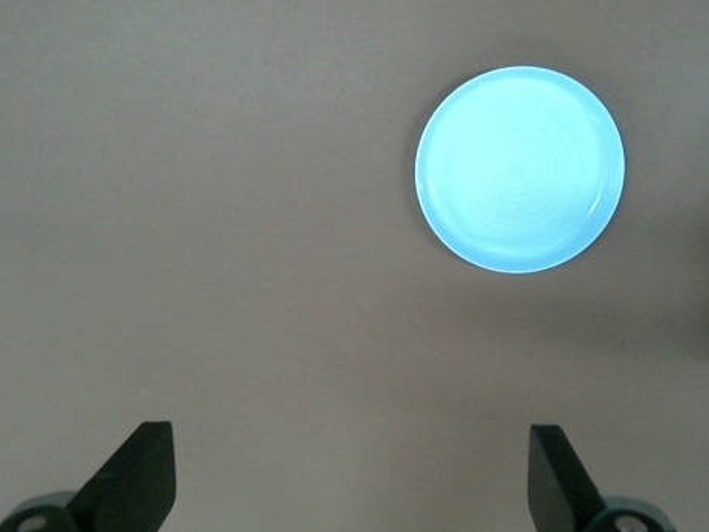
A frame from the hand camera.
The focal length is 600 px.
**what's the side-to-side gap from the fingers to the light blue plate located at (520, 162)
(in mm)**
130 right

**How far from the camera would you say the light blue plate located at (520, 162) is in mm? Digits only.**
552

**What up/down adjustment of the end effector, in its own frame, centers it on the light blue plate located at (520, 162) in mm?**
90 up

